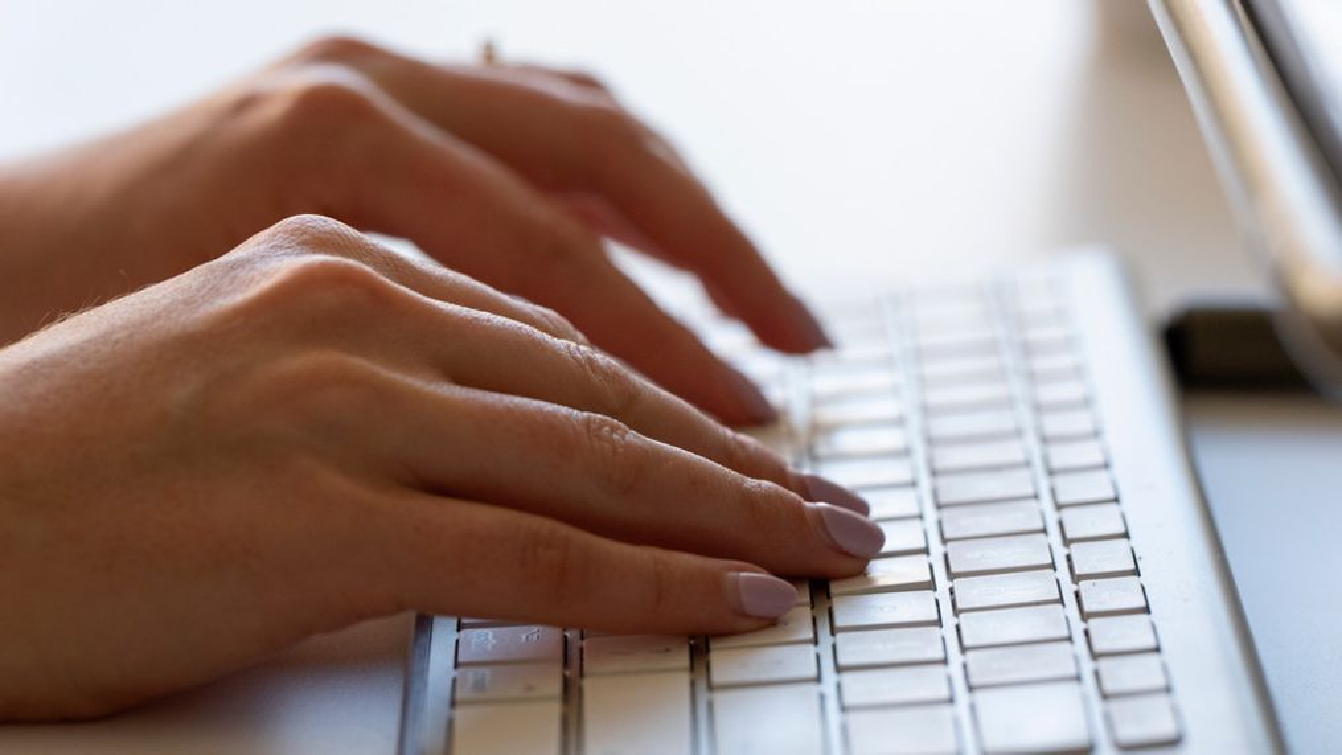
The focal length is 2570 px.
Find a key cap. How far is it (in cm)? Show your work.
Location: (889, 648)
Edges: (834, 651), (944, 644)
Apparent size = √((944 - 834)² + (651 - 644)²) = 110 px
True size ≈ 1.5 cm
Distance from the camera = focal length × true size / apparent size = 2570 × 1.5 / 110 = 35.0 cm
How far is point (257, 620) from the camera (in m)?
0.351
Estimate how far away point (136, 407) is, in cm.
35.1
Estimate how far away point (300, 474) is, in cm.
35.0
